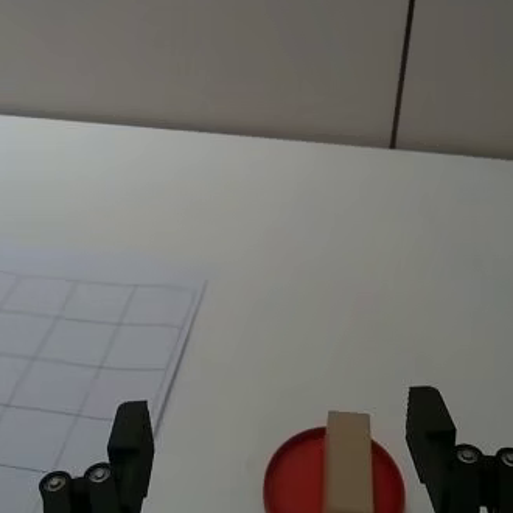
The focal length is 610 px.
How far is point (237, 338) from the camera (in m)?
0.359
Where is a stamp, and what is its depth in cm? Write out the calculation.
Location: (345, 473)
Opposite edges: (324, 475), (372, 475)
Size in the image = 372 - 324 = 48 px
Physical size: about 1.9 cm
Distance = focal length * physical size / size in the image = 610 * 1.9 / 48 = 24.1 cm
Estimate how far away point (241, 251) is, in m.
0.414
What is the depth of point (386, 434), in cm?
31.1
